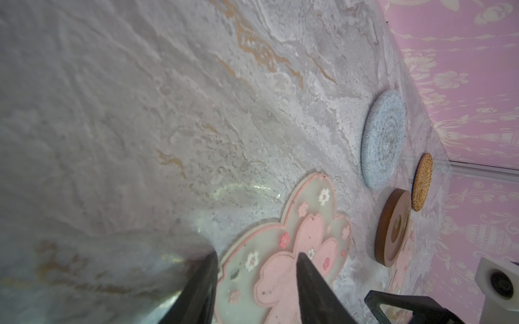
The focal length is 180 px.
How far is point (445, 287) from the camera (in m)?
0.643
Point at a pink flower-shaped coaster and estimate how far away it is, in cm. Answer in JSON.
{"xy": [256, 290], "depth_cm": 11.9}
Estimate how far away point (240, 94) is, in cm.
9.2
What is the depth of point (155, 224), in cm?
7.6
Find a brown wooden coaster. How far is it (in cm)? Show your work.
Pixel: (393, 222)
Edge pixels: (383, 265), (401, 189)
Apparent size = √((401 - 383)² + (265 - 189)²) = 78 px
Physical size ≈ 10.3 cm
Depth = focal length × physical size / apparent size = 180 × 10.3 / 78 = 23.8 cm
